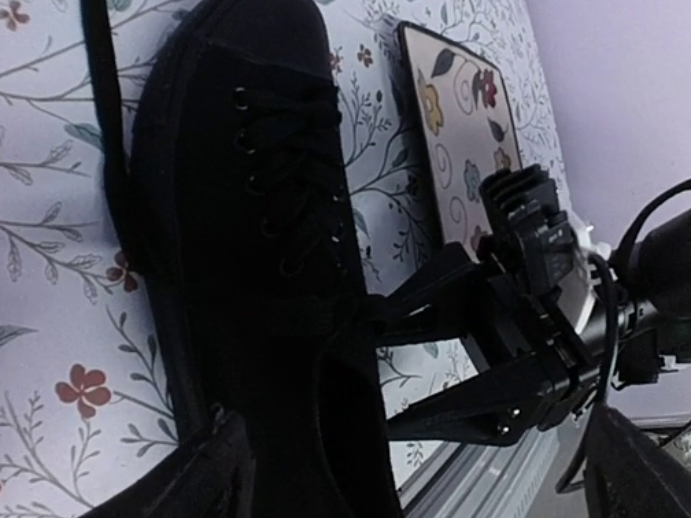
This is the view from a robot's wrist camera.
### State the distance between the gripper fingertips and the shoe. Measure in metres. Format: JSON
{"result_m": 0.093}

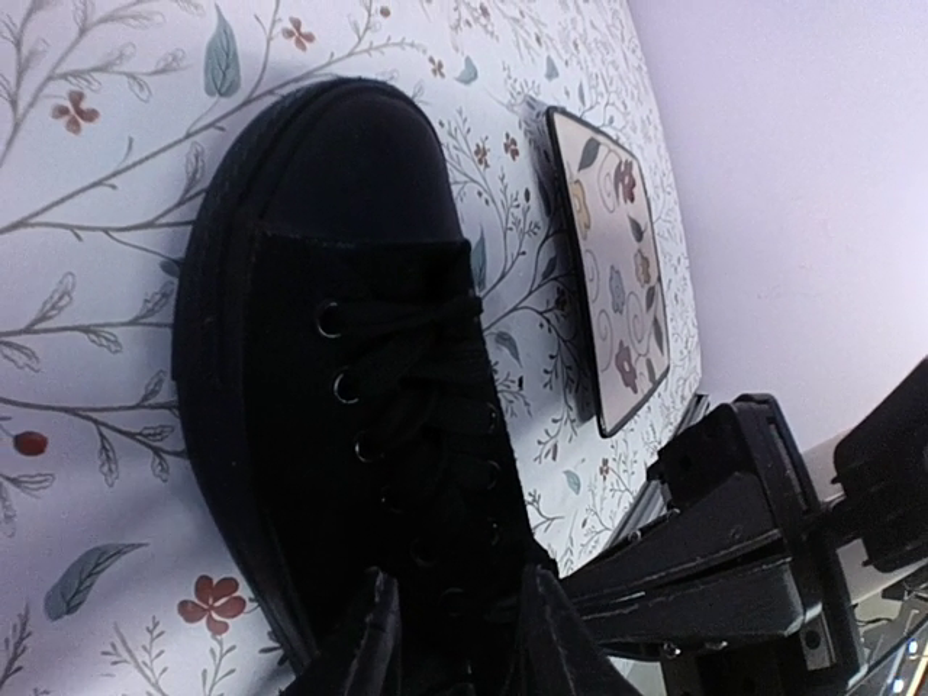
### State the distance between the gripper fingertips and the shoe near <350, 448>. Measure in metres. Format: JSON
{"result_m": 0.041}

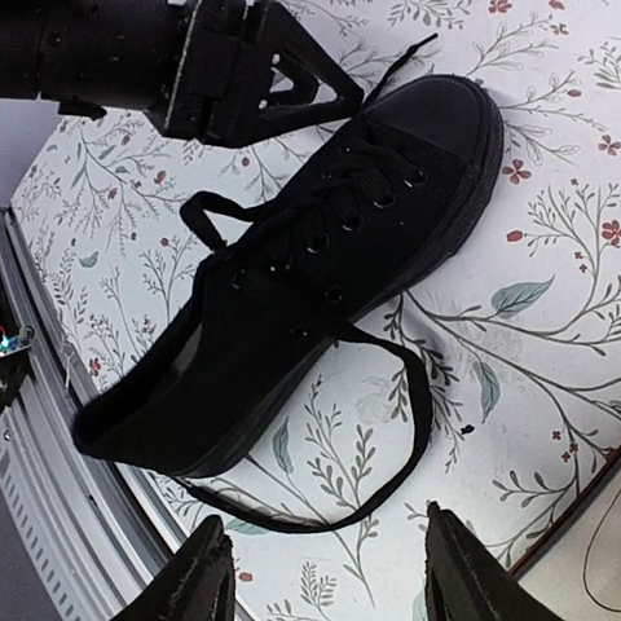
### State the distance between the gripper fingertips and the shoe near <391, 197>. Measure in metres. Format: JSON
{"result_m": 0.132}

